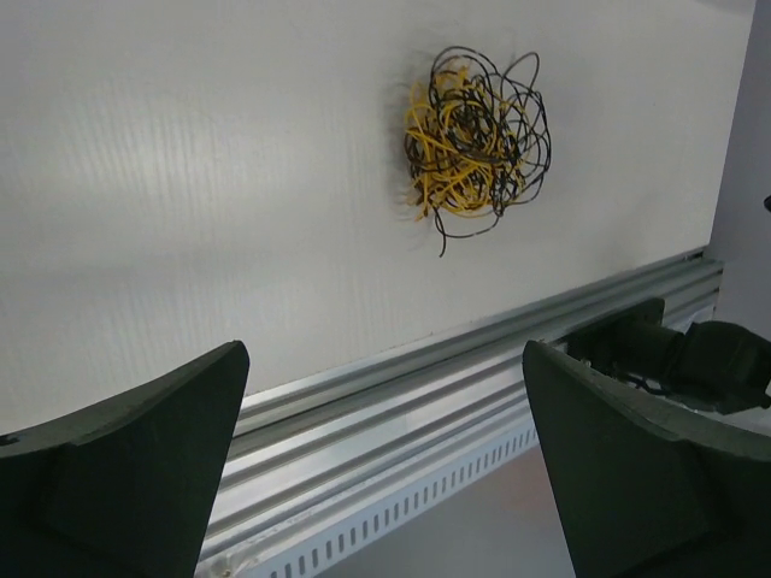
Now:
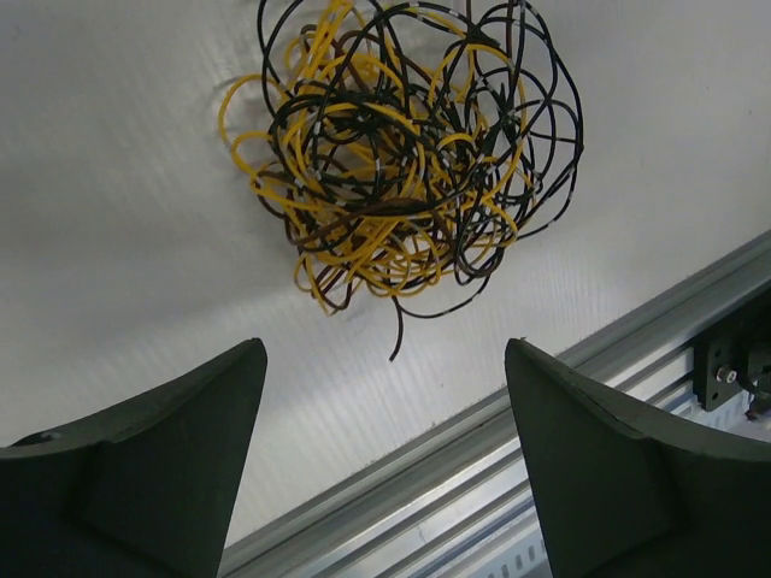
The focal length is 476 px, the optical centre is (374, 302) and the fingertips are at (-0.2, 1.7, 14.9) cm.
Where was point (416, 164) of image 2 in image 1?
[490, 142]
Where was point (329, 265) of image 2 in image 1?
[437, 180]
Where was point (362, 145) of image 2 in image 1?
[465, 127]
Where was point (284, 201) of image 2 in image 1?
[428, 139]
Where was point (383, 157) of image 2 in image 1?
[477, 132]
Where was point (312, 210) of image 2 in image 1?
[440, 147]
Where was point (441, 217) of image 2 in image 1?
[495, 172]
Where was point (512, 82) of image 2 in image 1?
[522, 127]
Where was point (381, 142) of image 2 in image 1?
[478, 125]
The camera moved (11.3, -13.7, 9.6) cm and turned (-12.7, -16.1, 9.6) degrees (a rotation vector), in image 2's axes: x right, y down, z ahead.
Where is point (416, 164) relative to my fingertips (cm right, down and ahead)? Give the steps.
In image 1: (490, 142)
Lens distortion: small
Corrected for the turn = (490, 142) rotated by (12.7, 16.1, -9.6) degrees = (624, -52)
Parallax in y = -52 - 164 = -216 px
Pixels from centre = -52 - 302 = -354 px
Depth = (focal length * move down - pixels from centre * move ahead) / parallax = (476 * (-13.7) - (-354) * 9.6) / (-216) = (-6521.2 - (-3398.4)) / (-216) = -3122.8 / (-216) = 14.5 cm
Right of the camera = (x - centre x) * depth / focal length = (416 - 374) * 14.5 / 476 = 1.3 cm
Down from the camera = (y - centre y) * depth / focal length = (164 - 302) * 14.5 / 476 = -4.2 cm
Offset = (right, down, depth) - fingertips = (1.3, -4.2, 14.5) - (-0.2, 1.7, 14.9) = (1.5, -5.9, -0.4) cm
Between the fingers? no
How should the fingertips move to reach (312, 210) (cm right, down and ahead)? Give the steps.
In image 1: (440, 147)
Lens distortion: small
Corrected for the turn = (440, 147) rotated by (12.7, 16.1, -9.6) degrees = (559, -24)
Parallax in x = 559 - 312 = 247 px
Pixels from centre = 559 - 374 = 185 px
Depth = (focal length * move right - pixels from centre * move ahead) / parallax = (476 * 11.3 - 185 * 9.6) / 247 = (5378.8 - 1776) / 247 = 3602.8 / 247 = 14.6 cm
Right of the camera = (x - centre x) * depth / focal length = (312 - 374) * 14.6 / 476 = -1.9 cm
Down from the camera = (y - centre y) * depth / focal length = (210 - 302) * 14.6 / 476 = -2.8 cm
Offset = (right, down, depth) - fingertips = (-1.9, -2.8, 14.6) - (-0.2, 1.7, 14.9) = (-1.7, -4.5, -0.3) cm
Between the fingers? no
